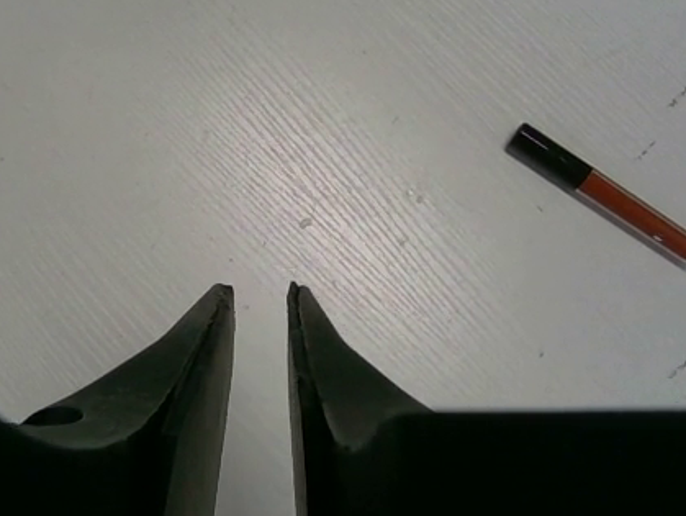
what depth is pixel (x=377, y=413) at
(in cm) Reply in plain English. Pixel (x=377, y=413) lies at roughly 8.1 cm from the camera.
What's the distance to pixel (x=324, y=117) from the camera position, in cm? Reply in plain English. The distance between the lens and pixel (x=324, y=117) is 31.3 cm.
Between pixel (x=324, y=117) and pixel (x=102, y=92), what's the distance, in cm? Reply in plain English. The segment joining pixel (x=324, y=117) and pixel (x=102, y=92) has a length of 11.1 cm.
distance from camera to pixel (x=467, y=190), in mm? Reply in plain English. The estimated depth of pixel (x=467, y=190) from the camera is 315 mm.
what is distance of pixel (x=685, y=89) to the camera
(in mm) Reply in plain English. In this image, the depth of pixel (x=685, y=89) is roughly 330 mm.
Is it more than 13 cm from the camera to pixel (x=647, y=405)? yes
